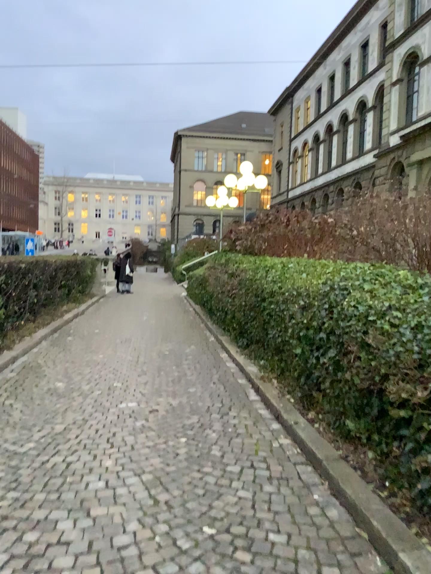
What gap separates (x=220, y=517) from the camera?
8.51ft

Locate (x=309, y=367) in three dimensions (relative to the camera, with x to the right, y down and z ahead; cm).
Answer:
(86, 79, 430)

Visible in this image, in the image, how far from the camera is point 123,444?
141 inches

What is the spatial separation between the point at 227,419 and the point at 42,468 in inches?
62.7

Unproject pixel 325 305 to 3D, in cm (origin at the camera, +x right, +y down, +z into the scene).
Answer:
(102, 22, 438)

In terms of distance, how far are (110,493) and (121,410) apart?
60.0 inches

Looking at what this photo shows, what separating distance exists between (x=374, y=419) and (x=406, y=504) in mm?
620

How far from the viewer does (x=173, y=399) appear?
4.66 meters

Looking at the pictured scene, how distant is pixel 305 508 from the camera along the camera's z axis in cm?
271

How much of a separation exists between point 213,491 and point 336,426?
1.16 m

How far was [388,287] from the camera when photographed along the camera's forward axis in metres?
3.77

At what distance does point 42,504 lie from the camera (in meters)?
2.69

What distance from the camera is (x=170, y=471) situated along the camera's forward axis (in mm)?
3131

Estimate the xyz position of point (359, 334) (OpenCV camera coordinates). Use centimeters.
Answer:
(107, 39, 351)

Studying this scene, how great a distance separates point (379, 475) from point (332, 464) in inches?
14.3

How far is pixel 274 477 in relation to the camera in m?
3.07

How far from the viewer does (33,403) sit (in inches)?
181
